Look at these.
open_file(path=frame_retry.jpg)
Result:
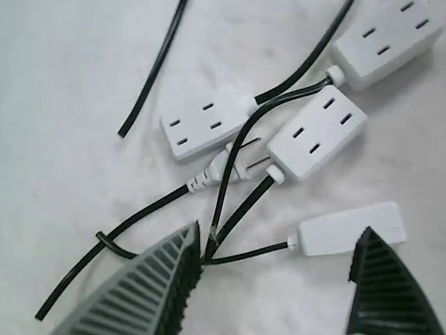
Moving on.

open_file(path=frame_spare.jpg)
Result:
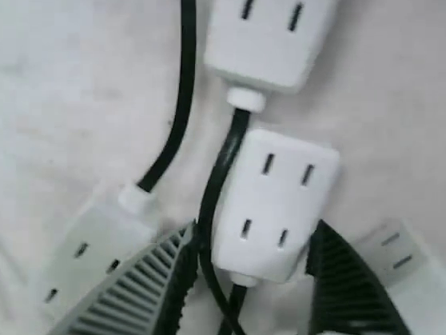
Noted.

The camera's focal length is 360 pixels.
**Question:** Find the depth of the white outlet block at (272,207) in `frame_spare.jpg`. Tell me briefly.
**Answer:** Roughly 10.5 centimetres.

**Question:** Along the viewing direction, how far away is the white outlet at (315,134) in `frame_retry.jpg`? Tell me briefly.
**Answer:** The camera is 18.6 centimetres from the white outlet at (315,134) in `frame_retry.jpg`.

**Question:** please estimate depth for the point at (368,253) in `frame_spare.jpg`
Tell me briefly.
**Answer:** The point at (368,253) in `frame_spare.jpg` sits about 13.4 centimetres away.

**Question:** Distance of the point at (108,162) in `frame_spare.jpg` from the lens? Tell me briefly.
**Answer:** 12.9 centimetres, roughly.

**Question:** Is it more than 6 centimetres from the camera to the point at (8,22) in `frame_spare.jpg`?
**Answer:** Yes.

